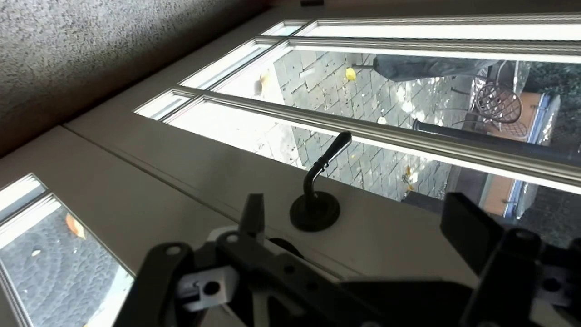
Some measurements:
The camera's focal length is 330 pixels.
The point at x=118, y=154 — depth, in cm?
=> 70.9
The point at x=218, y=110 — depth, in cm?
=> 82.3
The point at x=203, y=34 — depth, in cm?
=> 120.4
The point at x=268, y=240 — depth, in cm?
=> 42.7
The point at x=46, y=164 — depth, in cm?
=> 75.9
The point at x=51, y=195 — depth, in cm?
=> 67.6
